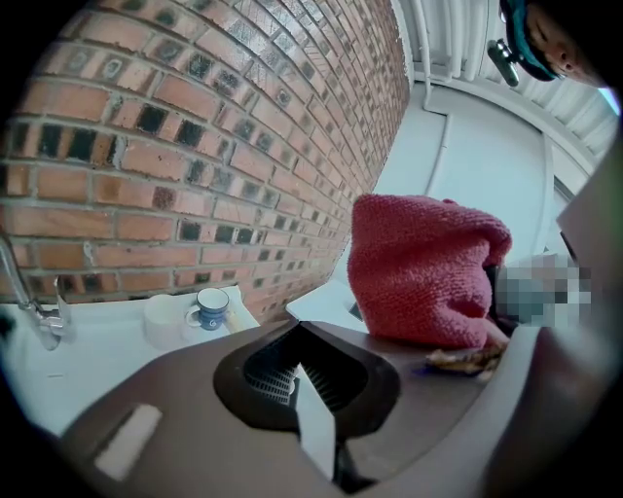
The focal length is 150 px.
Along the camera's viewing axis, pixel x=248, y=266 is 458 mm out.
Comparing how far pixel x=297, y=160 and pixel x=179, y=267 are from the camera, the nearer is pixel x=179, y=267.
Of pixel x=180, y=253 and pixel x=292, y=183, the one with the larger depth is pixel x=292, y=183.
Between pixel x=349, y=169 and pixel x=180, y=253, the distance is 727 mm.
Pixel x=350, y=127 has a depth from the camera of 499 mm.
